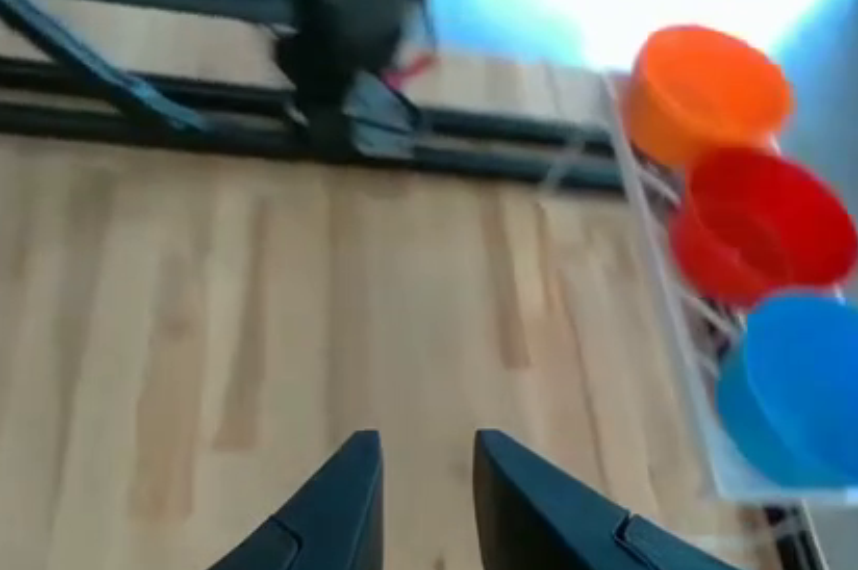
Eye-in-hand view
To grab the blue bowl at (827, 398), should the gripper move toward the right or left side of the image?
Right.
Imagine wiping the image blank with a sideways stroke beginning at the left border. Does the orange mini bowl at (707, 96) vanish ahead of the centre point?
No.
